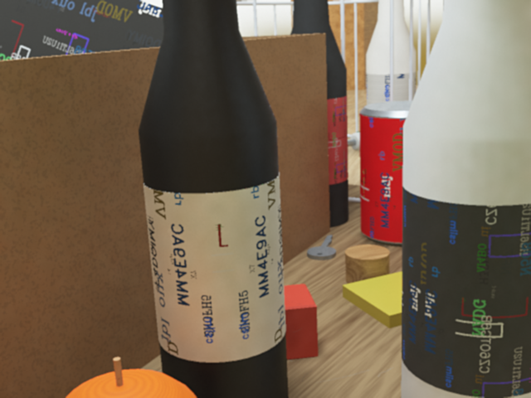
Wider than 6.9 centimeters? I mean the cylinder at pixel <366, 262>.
no
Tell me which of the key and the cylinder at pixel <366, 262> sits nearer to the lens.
cylinder
